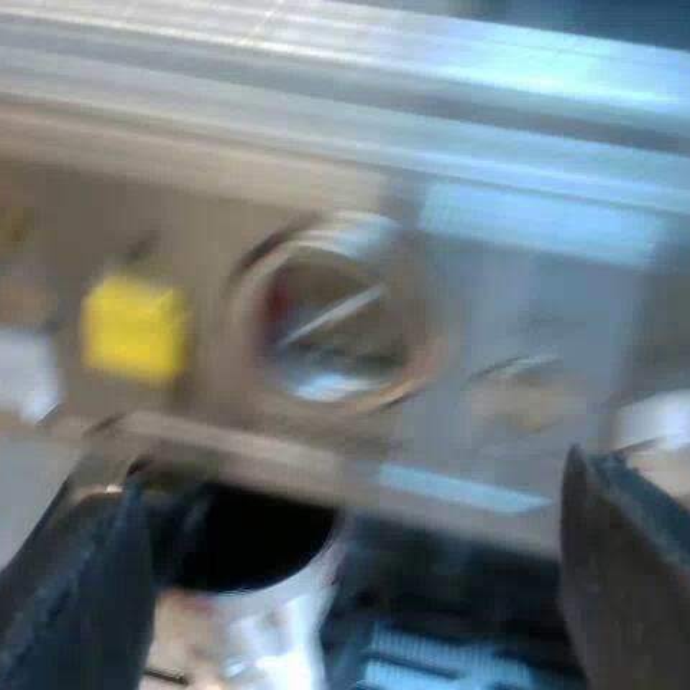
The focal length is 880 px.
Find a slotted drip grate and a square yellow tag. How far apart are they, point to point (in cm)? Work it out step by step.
Slotted drip grate: at (442, 661), depth ≈ 40.6 cm
Square yellow tag: at (134, 325), depth ≈ 20.5 cm
Offset across the image ≈ 17.4 cm
Depth offset = 40.6 - 20.5 = 20.1 cm
Straight-line distance = √(offset across the image² + depth offset²) = √(17.4² + 20.1²) = 26.6 cm
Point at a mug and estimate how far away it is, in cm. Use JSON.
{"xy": [259, 603], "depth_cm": 31.0}
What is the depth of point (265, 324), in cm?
19.8
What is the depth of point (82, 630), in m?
0.088
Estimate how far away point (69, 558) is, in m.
0.090
